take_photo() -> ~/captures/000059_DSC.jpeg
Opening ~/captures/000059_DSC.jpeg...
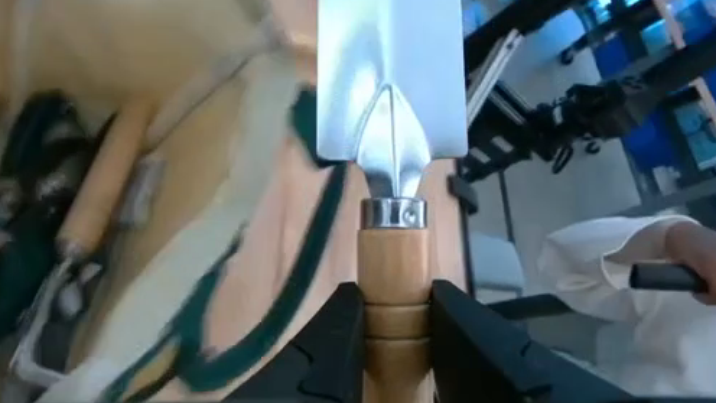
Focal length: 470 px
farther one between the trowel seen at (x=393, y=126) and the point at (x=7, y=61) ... point at (x=7, y=61)
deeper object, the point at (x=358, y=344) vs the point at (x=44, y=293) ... point at (x=44, y=293)
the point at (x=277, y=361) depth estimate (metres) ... 0.067
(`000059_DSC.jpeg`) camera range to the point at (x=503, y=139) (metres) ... 0.775
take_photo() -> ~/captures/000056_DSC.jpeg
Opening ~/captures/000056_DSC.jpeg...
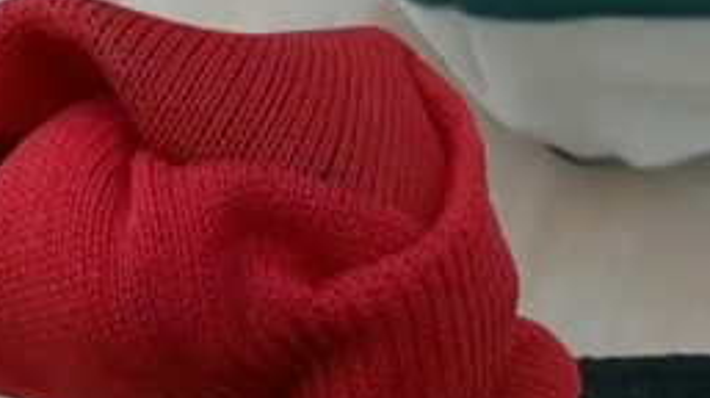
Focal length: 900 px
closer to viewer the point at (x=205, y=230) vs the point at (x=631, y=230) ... point at (x=205, y=230)
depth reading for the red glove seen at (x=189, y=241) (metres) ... 0.080
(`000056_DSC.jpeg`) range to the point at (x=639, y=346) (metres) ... 0.233
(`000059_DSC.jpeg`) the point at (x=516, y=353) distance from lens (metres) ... 0.069
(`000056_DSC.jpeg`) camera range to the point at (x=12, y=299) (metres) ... 0.083
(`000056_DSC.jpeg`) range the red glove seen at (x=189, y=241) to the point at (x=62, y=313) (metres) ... 0.014
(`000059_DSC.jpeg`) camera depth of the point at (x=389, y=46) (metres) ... 0.101
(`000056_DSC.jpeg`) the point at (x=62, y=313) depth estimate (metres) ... 0.082
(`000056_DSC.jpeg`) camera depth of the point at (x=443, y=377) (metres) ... 0.086
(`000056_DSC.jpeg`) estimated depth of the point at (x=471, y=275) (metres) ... 0.088
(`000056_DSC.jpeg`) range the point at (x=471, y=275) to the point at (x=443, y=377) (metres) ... 0.010
